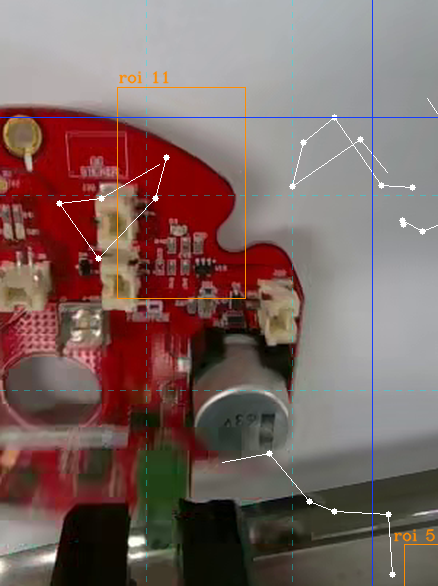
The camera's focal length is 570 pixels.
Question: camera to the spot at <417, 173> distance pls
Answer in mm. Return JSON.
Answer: {"estimate_mm": 106}

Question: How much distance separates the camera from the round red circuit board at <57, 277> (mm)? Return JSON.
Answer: {"estimate_mm": 96}

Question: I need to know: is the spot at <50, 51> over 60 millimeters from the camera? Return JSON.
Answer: {"estimate": true}

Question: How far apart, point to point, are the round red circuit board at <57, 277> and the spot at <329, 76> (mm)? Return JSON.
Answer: {"estimate_mm": 58}

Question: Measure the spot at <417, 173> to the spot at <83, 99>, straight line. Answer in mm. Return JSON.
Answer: {"estimate_mm": 61}

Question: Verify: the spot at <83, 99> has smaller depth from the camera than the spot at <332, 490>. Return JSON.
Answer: {"estimate": true}

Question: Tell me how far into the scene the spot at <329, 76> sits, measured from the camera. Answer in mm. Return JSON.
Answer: {"estimate_mm": 98}

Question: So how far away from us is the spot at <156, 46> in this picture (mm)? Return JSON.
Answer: {"estimate_mm": 93}

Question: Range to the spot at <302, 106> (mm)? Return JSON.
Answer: {"estimate_mm": 99}

